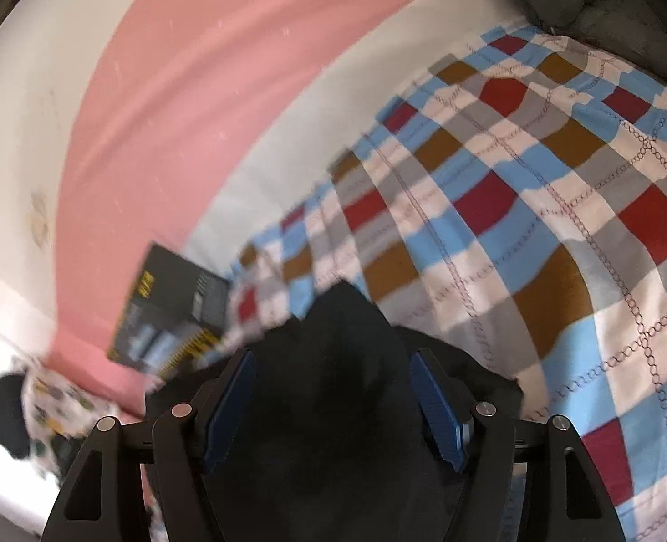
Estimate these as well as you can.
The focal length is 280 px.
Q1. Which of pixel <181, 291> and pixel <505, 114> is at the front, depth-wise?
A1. pixel <505, 114>

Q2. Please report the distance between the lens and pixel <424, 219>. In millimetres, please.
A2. 349

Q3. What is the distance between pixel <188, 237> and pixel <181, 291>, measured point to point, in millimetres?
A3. 165

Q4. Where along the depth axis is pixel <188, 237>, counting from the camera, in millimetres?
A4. 670

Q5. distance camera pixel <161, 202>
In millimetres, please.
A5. 590

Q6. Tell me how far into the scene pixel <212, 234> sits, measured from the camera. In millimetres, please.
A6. 672

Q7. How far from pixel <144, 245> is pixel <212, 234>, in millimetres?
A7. 227

